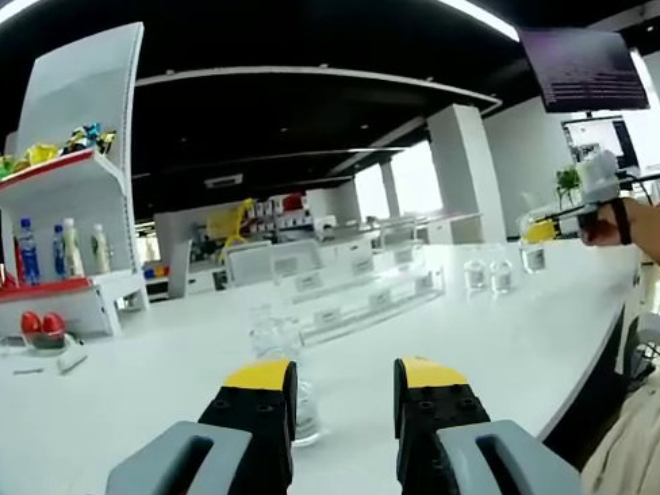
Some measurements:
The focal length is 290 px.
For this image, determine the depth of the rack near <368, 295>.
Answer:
0.528m
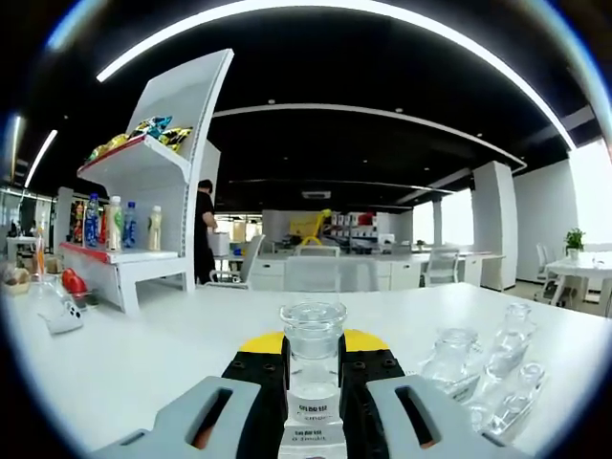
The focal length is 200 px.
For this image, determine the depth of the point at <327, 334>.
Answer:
0.089m
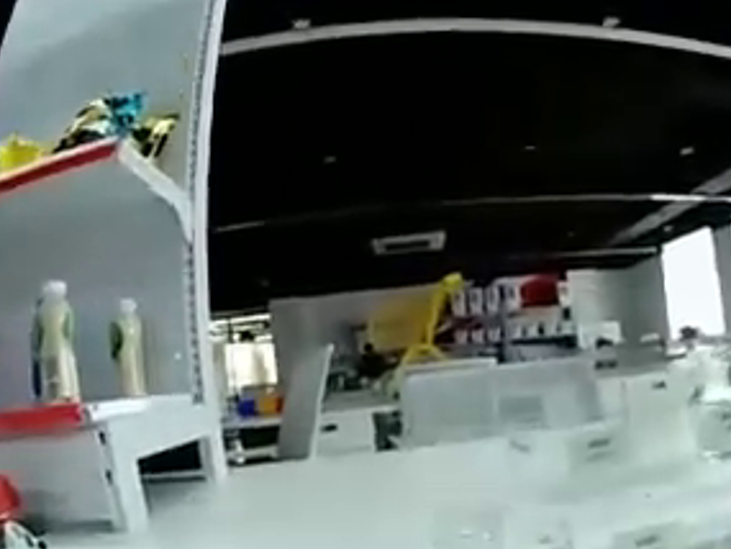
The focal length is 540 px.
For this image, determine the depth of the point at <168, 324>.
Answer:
0.976m
